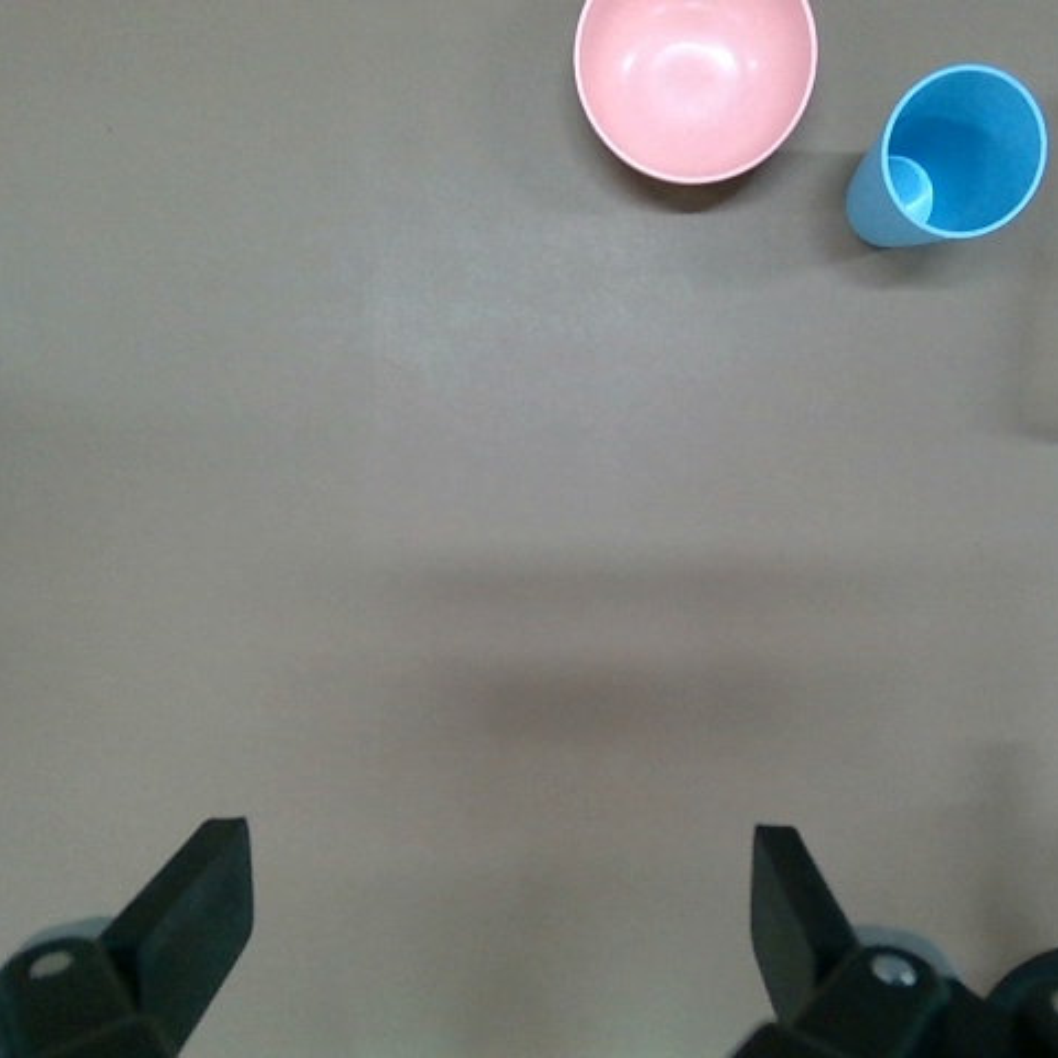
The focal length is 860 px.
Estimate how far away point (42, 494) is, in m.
0.566
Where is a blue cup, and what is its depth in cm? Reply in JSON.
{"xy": [953, 166], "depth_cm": 49.5}
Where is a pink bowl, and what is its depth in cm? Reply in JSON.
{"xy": [695, 87], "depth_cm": 50.9}
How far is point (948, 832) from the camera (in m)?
0.591
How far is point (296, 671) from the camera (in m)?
0.582
